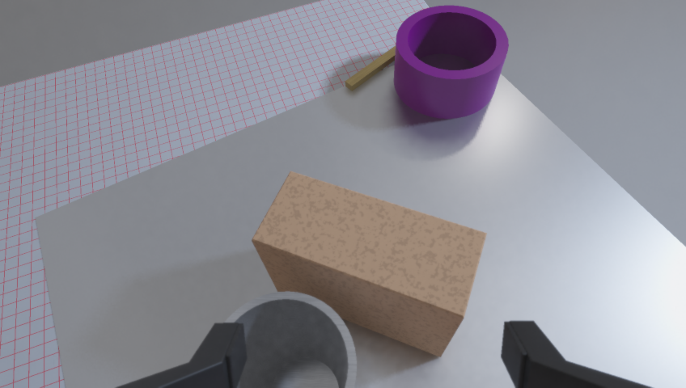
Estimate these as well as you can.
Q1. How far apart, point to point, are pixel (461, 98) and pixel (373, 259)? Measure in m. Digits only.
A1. 0.20

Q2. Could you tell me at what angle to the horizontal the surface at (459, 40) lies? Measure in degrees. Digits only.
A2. 90

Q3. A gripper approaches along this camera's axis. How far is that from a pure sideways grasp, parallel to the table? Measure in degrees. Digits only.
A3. 58

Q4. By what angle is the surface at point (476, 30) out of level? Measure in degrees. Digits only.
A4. 90

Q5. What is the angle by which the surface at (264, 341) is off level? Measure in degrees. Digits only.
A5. 84

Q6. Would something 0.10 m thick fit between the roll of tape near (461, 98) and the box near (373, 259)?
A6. yes

